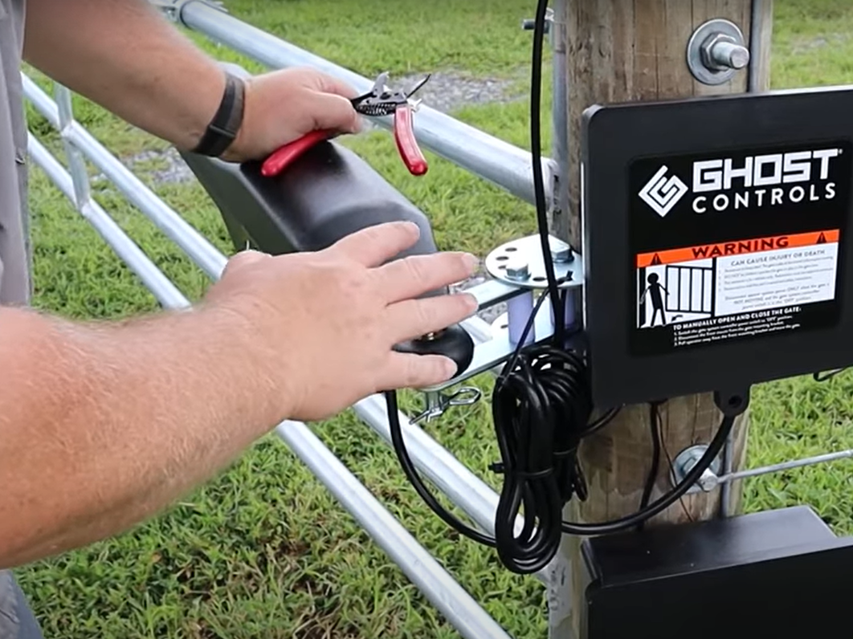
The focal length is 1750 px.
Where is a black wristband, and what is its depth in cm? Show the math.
Location: (225, 118)
Edge pixels: (210, 155), (240, 78)
Size in pixels = sqrt((240 - 210)^2 + (155 - 78)^2) = 83 px
True size: about 7.7 cm
Depth = focal length * true size / size in pixels = 1750 * 7.7 / 83 = 162.3 cm
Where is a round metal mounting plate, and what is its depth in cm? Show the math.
Location: (532, 263)
Edge pixels: (486, 260), (581, 267)
Size in pixels = sqrt((581 - 486)^2 + (267 - 260)^2) = 95 px
True size: about 7.3 cm
Depth = focal length * true size / size in pixels = 1750 * 7.3 / 95 = 134.5 cm
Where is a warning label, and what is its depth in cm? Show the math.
Location: (736, 245)
Edge pixels: (628, 326), (848, 180)
Size in pixels = sqrt((848 - 628)^2 + (326 - 180)^2) = 264 px
True size: about 19.4 cm
Depth = focal length * true size / size in pixels = 1750 * 19.4 / 264 = 128.6 cm
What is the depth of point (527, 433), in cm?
132.7
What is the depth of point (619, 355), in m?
1.284
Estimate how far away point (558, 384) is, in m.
1.321
